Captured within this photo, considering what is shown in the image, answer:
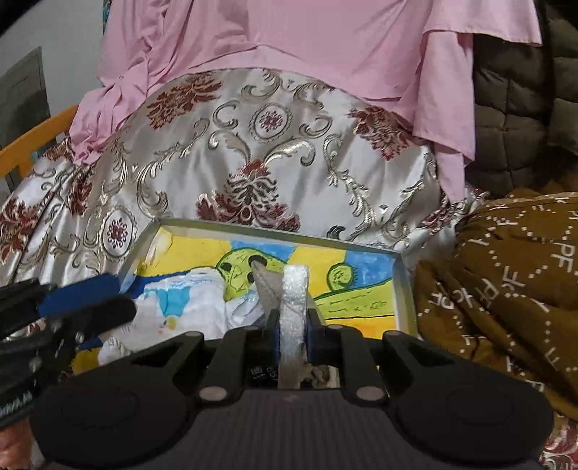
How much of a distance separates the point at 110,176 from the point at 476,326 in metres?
0.554

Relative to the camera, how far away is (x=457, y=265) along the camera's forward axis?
26.3 centimetres

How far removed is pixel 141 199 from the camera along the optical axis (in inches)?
13.81

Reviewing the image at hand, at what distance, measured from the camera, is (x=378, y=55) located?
0.541m

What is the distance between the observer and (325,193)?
1.197ft

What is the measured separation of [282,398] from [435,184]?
1.492 feet

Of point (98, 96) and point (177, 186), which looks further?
point (98, 96)

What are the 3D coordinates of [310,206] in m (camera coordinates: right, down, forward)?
(0.024, -0.062, 0.368)

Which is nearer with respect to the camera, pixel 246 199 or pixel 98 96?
pixel 246 199

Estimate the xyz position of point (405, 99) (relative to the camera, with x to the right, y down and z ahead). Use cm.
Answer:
(26.4, -35.4, 51.0)

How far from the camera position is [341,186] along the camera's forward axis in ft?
1.197

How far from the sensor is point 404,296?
0.996 feet

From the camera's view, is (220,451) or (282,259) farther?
(282,259)

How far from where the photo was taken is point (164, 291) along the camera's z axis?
0.253m

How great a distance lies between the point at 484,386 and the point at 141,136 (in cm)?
50.5

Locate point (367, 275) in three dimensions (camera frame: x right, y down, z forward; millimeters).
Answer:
(98, 31, 338)

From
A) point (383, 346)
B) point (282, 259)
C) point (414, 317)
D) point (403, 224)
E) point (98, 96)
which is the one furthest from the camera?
point (98, 96)

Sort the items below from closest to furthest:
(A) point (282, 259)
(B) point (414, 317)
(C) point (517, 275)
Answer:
(C) point (517, 275) < (B) point (414, 317) < (A) point (282, 259)

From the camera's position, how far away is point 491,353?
214mm

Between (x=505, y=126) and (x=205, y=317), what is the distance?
0.560 metres

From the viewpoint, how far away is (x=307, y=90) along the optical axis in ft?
1.341

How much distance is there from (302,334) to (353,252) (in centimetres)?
24.9

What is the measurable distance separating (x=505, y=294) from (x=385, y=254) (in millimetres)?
174
